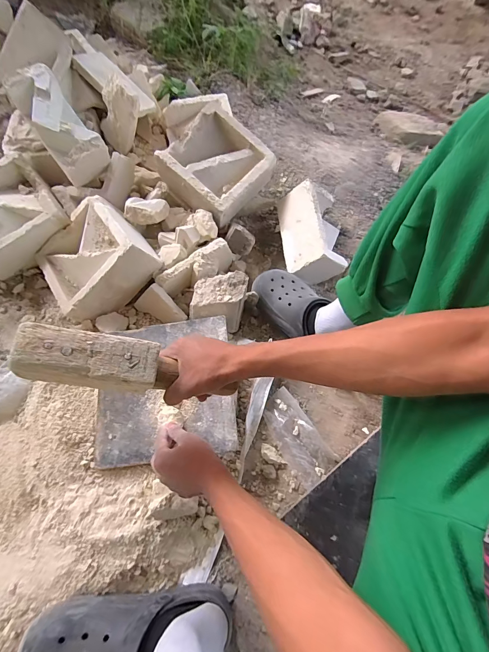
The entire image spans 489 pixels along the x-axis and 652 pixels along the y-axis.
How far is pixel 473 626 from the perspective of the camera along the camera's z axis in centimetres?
23.0

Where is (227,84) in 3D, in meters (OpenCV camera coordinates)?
(-0.050, -0.736, 0.967)

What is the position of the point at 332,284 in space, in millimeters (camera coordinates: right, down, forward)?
(210, -98, 753)

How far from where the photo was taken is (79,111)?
31.47 inches

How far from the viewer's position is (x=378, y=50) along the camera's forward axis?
1528mm

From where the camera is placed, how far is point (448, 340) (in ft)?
0.926

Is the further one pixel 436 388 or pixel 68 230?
pixel 68 230

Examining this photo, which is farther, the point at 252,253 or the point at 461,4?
the point at 461,4

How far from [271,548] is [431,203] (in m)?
0.372

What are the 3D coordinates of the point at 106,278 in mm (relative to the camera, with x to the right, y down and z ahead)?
(-263, -91, 607)

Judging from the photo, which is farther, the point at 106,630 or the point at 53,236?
the point at 53,236

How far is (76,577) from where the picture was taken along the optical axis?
466 millimetres

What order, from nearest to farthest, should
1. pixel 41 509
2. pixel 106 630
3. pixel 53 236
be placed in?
1. pixel 106 630
2. pixel 41 509
3. pixel 53 236

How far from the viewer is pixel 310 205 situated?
68.7cm

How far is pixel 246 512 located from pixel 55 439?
1.237 ft

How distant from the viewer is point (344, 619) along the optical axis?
238mm

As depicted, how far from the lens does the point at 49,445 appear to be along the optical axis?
536 mm

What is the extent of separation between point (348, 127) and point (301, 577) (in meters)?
1.371

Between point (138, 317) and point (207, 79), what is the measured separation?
79.3 centimetres

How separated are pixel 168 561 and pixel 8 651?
231 millimetres

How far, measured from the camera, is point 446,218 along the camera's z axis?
304mm

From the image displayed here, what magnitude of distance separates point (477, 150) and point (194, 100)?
2.508ft

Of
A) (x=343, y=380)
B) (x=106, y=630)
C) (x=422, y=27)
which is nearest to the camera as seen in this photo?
(x=343, y=380)
